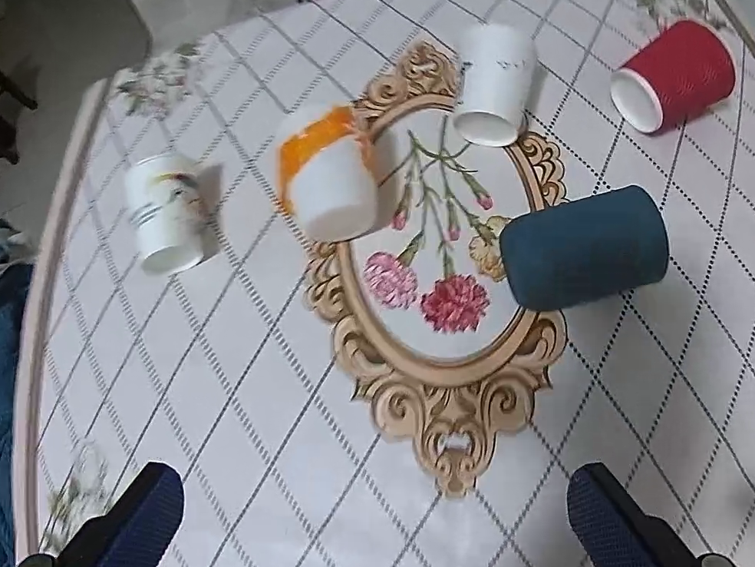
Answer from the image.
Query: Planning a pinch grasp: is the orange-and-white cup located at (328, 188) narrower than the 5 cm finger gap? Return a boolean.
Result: False
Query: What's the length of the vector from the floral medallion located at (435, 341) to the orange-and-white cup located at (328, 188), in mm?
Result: Around 134 mm.
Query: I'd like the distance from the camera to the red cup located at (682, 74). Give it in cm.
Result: Around 28.9 cm.
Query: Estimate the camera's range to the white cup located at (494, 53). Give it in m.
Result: Around 0.324 m.
